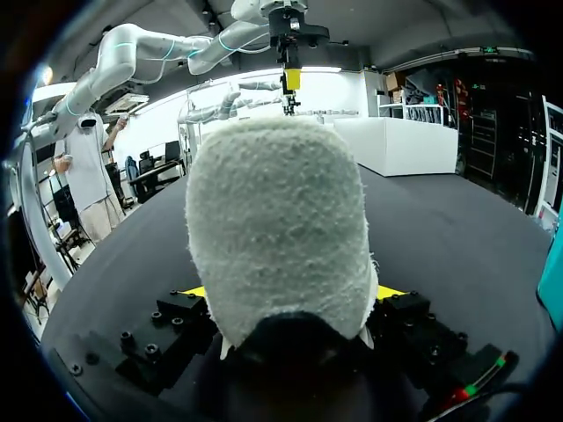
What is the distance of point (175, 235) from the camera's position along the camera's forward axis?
0.24 metres

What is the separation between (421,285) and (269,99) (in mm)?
2452

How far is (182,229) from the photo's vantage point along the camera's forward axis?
0.837 ft

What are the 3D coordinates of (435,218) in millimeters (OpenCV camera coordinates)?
(204, 3, 212)

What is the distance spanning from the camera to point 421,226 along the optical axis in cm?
20.1

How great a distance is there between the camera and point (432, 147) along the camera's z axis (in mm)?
363

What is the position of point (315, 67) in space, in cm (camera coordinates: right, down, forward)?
(51.4, -372.4, 348.4)

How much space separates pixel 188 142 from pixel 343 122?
181.6 centimetres

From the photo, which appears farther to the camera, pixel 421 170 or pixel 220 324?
pixel 421 170

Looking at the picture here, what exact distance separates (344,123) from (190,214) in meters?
0.62

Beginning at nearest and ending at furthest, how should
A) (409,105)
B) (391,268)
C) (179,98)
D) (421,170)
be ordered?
(391,268)
(421,170)
(409,105)
(179,98)

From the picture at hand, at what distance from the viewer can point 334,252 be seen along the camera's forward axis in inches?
2.24

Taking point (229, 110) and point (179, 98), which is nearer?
point (229, 110)

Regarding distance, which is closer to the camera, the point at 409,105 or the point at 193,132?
the point at 193,132

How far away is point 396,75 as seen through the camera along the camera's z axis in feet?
9.57

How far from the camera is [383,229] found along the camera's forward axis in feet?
0.68

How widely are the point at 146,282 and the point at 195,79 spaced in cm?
520.3

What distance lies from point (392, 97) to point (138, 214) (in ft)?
17.26

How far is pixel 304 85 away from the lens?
3.71 metres

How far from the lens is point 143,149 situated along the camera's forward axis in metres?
3.68

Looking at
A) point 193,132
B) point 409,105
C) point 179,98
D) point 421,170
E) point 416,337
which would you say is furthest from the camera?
point 179,98

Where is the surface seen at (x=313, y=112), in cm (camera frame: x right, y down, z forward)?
(40.1, -220.1, 348.3)

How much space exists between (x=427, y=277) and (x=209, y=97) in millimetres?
2173
